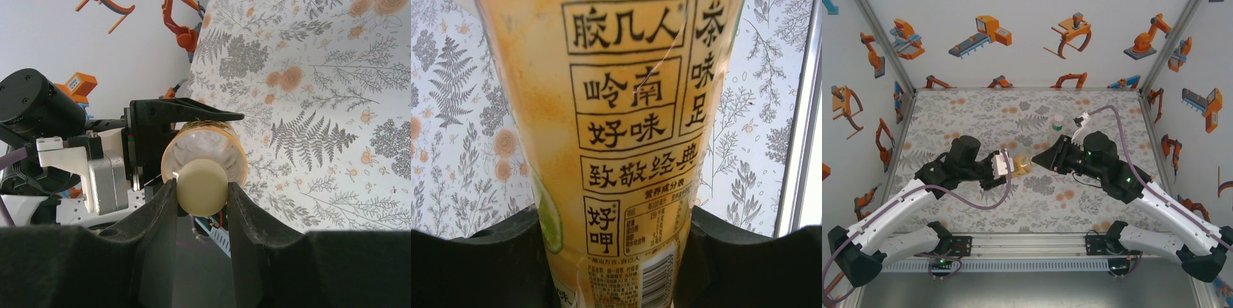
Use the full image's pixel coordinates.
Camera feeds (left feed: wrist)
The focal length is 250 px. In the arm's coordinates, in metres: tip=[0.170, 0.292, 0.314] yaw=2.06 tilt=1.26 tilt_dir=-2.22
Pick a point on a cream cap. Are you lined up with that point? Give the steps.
Cream cap: at (202, 185)
Spot straight below the gripper: (390, 192)
Error right in the image ≈ 0.009 m (measured parallel to the ground, though from here the point appears left of the landing spot)
Error up in the image ≈ 0.000 m
Image right, in the arm's axes = (cos(yaw), sin(yaw)) = (cos(2.06), sin(2.06)) = (-0.470, 0.883)
Image up, in the arm's axes = (-sin(yaw), cos(yaw)) = (-0.883, -0.470)
Move = error right * image right + error up * image up = 0.009 * (-0.470, 0.883) + 0.000 * (-0.883, -0.470) = (-0.004, 0.008) m
New position = tip + move = (0.170, 0.292) + (-0.004, 0.008) = (0.166, 0.300) m
Length of the move = sqrt((-0.004)^2 + 0.008^2) = 0.009 m
Lined up (within 0.02 m)? 0.009 < 0.02, so yes
